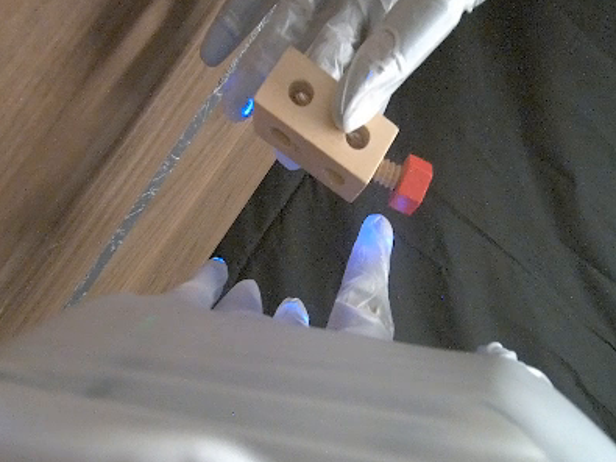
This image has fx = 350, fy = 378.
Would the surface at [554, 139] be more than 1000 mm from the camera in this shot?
no
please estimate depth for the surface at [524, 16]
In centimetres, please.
roughly 66.4 cm
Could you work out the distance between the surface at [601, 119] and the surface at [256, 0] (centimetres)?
roughly 70.5 cm
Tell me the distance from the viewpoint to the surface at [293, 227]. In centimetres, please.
roughly 57.5 cm
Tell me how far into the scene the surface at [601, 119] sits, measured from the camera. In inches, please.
roughly 25.0 in
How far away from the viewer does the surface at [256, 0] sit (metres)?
roughly 0.214 m
